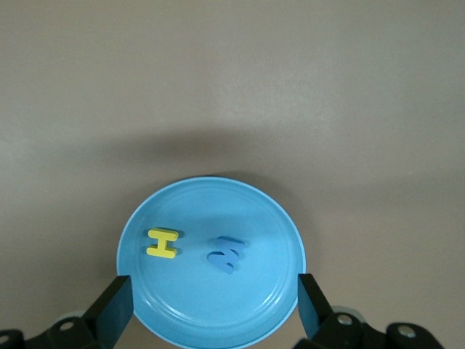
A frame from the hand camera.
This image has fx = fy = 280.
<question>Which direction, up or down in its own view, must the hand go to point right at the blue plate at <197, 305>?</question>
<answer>Down</answer>
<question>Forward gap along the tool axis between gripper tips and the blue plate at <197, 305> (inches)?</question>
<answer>5.7 inches</answer>
